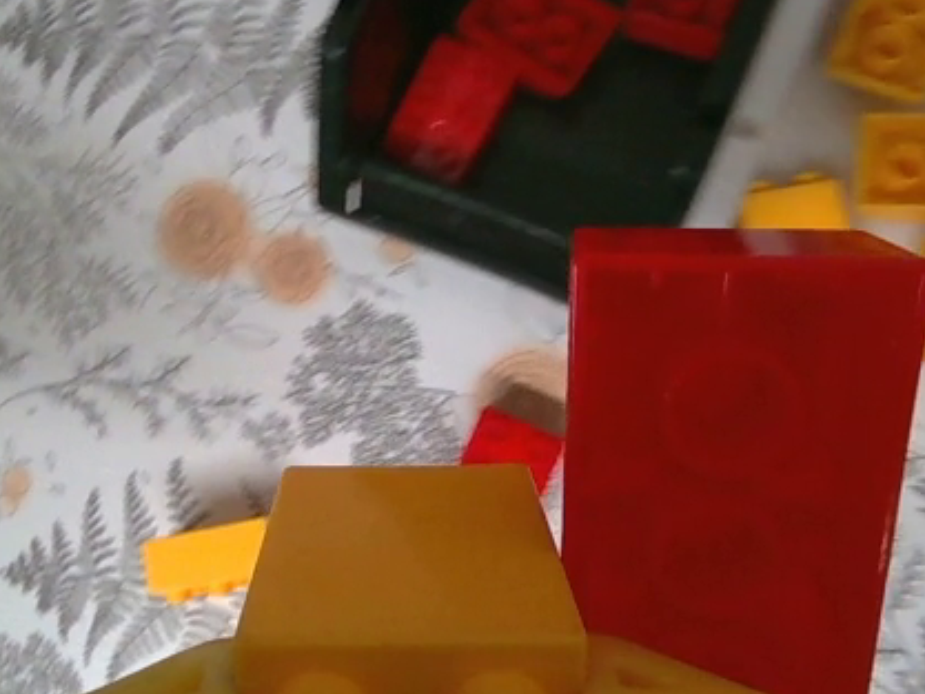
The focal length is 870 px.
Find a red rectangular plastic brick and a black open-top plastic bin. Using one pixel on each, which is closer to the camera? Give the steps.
Red rectangular plastic brick: at (739, 464), depth ≈ 8.7 cm
Black open-top plastic bin: at (344, 154), depth ≈ 28.8 cm
Depths: 8.7 < 28.8
Closer to the camera: red rectangular plastic brick
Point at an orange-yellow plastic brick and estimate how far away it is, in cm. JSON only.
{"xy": [400, 652], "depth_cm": 7.4}
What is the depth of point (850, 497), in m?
0.087
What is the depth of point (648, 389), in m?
0.086
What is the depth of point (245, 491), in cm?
33.4
